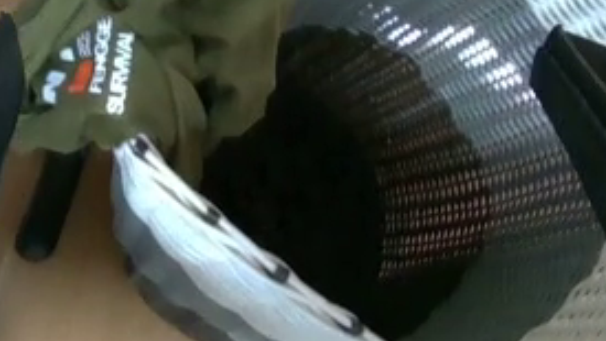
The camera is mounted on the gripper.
[request] Need depth of point (534, 331) from the camera.
[reply] 57 cm from the camera.
[request] How far off is point (574, 111) from whoever took this picture?
[reply] Maybe 19 cm.
[request] the depth at point (106, 62)?
[reply] Looks like 32 cm.
[request] Of point (120, 67) and point (402, 9), which is a longer way from the camera?
[reply] Point (402, 9) lies farther out.
[request] i need the depth for point (316, 315)
[reply] It's about 33 cm away.
[request] Tell me the distance between the camera and point (62, 51).
[reply] Somewhere near 33 cm.
